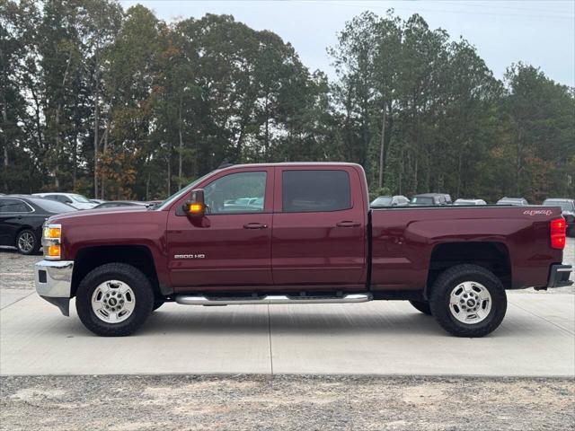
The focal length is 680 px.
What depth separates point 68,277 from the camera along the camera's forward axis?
24.8ft

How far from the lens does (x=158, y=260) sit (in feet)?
24.8

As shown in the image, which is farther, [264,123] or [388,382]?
[264,123]

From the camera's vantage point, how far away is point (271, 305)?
10016 mm

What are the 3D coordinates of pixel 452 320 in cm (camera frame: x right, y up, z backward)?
(187, -119, -773)

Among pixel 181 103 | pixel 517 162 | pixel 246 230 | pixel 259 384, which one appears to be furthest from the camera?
pixel 517 162

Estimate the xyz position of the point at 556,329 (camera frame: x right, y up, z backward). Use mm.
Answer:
(3321, -1403, -8391)

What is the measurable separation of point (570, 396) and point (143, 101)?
58.6 metres

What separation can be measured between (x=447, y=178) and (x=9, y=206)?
59.4 meters

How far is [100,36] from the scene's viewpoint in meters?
56.3

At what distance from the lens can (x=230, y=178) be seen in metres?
7.80

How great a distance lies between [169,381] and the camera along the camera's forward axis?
600cm

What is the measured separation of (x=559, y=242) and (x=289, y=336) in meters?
3.24

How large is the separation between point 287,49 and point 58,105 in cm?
2548

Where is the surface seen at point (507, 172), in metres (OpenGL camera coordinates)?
(23.83, 4.63, -73.75)

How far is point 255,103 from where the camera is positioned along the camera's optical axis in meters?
70.7

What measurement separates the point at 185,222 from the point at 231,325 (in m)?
1.64

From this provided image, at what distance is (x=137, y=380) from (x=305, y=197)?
2.85m

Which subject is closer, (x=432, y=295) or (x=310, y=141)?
(x=432, y=295)

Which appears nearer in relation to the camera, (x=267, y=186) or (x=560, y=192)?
(x=267, y=186)

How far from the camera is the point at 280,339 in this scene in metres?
7.63

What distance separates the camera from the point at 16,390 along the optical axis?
5.73 metres

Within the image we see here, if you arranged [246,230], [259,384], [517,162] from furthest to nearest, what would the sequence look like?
[517,162], [246,230], [259,384]
